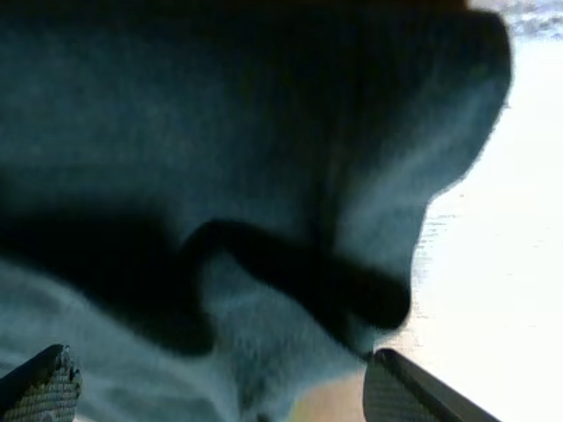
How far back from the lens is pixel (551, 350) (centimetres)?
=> 13.8 cm
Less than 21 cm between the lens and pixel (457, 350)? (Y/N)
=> Y
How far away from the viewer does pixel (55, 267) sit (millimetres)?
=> 129 mm
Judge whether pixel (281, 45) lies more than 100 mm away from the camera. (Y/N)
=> N
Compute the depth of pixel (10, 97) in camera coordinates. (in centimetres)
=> 9.4 cm
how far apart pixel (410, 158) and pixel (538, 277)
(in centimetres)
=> 5.2 cm
